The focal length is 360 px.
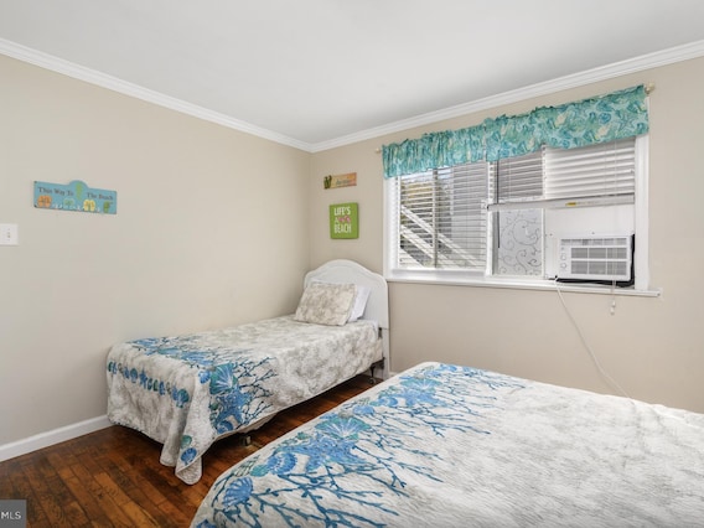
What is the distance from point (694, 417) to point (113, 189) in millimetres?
3438

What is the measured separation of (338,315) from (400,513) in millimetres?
2371

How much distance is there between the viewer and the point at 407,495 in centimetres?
98

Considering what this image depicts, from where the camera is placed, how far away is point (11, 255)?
2.07m

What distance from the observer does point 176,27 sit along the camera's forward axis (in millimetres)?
1942

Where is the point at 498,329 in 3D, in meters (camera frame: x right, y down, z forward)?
(1.15, 0.51, 2.88)

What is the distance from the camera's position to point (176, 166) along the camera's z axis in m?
2.88

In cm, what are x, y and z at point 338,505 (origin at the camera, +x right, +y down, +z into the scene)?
(-4, 63, 93)

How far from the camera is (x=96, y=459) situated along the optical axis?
82.3 inches

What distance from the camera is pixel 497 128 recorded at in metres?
2.84

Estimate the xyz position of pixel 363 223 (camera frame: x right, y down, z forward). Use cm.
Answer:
(11, -41, 366)

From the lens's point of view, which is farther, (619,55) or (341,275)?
(341,275)

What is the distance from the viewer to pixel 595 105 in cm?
245

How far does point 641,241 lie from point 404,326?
1.85m

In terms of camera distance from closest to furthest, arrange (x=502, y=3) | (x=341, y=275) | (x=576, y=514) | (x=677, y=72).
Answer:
1. (x=576, y=514)
2. (x=502, y=3)
3. (x=677, y=72)
4. (x=341, y=275)

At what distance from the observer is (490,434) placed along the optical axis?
133 cm

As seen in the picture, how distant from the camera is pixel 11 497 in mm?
1742

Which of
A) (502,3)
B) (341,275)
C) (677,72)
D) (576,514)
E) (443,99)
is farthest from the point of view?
(341,275)

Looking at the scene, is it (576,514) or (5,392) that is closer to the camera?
(576,514)

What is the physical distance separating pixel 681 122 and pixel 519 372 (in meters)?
1.91

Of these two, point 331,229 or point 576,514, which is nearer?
point 576,514

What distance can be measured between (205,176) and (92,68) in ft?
3.39

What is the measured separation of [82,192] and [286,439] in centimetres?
221
